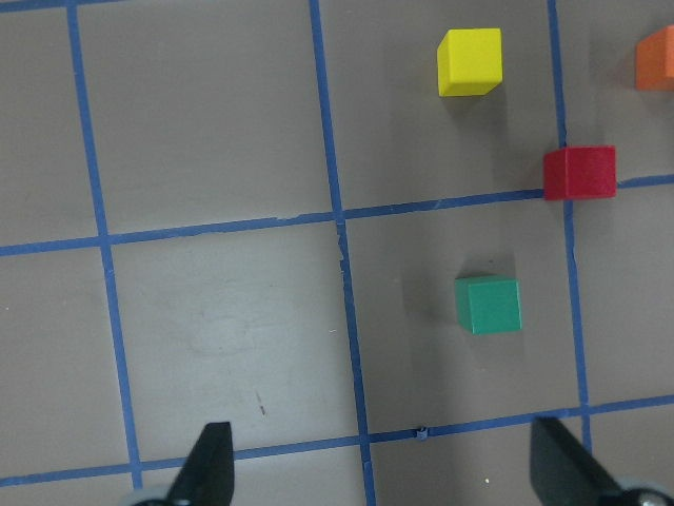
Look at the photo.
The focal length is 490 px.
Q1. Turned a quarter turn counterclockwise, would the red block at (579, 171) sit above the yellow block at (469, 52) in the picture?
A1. yes

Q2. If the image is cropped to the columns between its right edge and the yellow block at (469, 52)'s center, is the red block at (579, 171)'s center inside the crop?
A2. yes

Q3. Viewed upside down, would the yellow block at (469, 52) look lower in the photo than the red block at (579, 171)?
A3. yes

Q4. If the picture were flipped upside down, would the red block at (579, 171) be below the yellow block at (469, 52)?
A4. no

